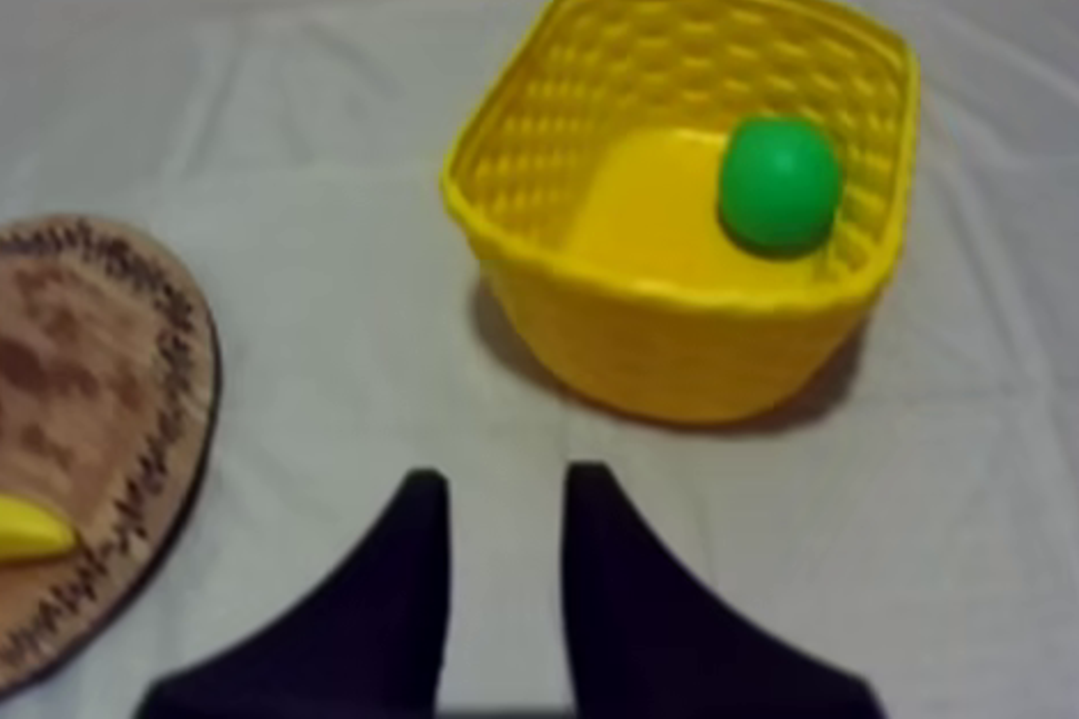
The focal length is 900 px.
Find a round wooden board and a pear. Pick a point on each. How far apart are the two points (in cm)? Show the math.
Round wooden board: pixel (44, 350), depth ≈ 43.1 cm
Pear: pixel (781, 184), depth ≈ 40.8 cm
Gap across the image ≈ 39.1 cm
Depth gap = 43.1 - 40.8 = 2.3 cm
Distance = √(gap across the image² + depth gap²) = √(39.1² + 2.3²) = 39.2 cm
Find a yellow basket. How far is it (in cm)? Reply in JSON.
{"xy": [664, 350], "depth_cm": 32.6}
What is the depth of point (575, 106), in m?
0.453
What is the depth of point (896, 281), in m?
0.427
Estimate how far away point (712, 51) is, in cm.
45.7
